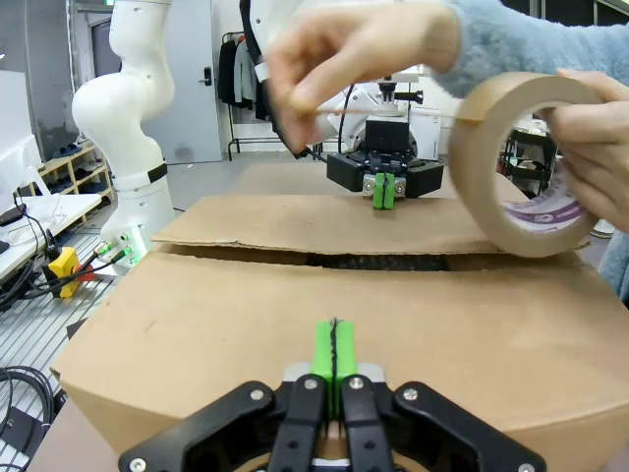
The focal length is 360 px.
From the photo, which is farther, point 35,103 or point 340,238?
point 35,103

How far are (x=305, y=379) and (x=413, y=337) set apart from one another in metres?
0.08

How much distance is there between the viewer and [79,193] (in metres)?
2.70

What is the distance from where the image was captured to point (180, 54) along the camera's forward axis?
3.19m

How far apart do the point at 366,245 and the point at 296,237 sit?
0.164 feet

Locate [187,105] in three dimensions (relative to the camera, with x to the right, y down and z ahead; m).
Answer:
(-1.399, -1.534, 3.459)

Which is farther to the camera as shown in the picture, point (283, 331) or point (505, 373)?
point (283, 331)

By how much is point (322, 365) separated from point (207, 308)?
0.324 feet

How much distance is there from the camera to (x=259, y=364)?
15.7 cm

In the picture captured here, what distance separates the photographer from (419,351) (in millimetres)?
160

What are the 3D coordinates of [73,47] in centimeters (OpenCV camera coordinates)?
(-234.4, -192.1, 241.2)

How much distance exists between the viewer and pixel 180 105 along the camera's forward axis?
346.4cm

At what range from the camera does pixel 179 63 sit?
3.24 metres

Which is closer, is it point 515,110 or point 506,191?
point 515,110

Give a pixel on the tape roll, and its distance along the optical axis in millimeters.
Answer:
(531, 225), 204 millimeters

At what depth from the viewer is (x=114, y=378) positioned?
144 millimetres

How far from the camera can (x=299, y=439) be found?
0.08m

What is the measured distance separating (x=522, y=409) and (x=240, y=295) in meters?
0.16
